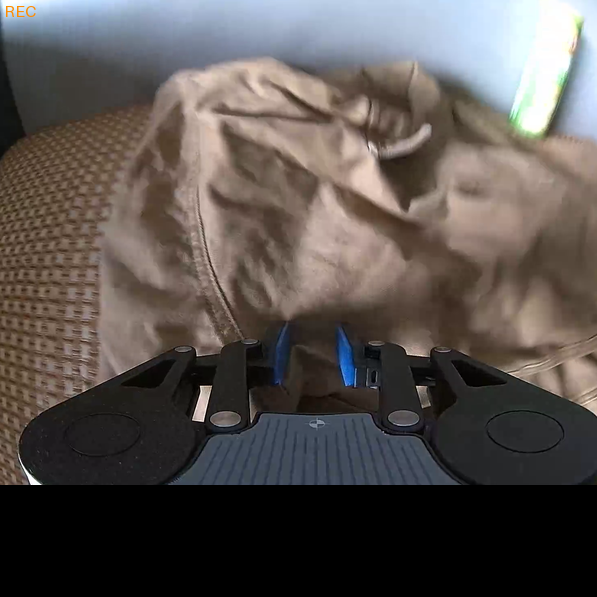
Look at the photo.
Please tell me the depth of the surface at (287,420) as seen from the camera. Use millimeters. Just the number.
59
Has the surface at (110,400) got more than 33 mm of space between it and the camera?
yes
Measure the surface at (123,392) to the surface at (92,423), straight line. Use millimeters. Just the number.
14
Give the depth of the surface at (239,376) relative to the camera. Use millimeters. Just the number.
74
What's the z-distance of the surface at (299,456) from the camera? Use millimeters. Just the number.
49
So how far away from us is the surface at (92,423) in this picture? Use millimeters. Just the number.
48
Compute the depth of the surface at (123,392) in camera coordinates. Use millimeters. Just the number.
62
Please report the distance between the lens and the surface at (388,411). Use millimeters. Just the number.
60
